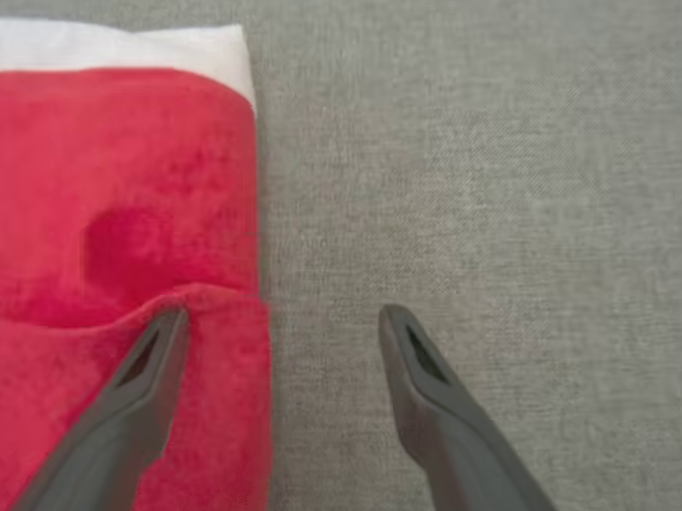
Query: Using depth, how far is the spot at <424, 15> from the spot at <499, 363> in cm? Leave out the unit.
Result: 11.3
Query: Checking: how far is the spot at <336, 71> from my camera right now in cm? Leave out the unit.
Result: 15.4
Query: please estimate depth for the spot at <424, 15>
I need it in cm. Leave out the unit.
Result: 16.2
Query: What distance separates the spot at <336, 71> from the spot at <652, 303> in cm? Leave out the unit.
Result: 11.0
Query: Which is closer: the spot at <652, 303>, the spot at <467, 103>?
Result: spot at <652, 303>
Query: At what distance from the camera does the spot at <353, 402> appear in cm? Leave out the unit.
Result: 12.0
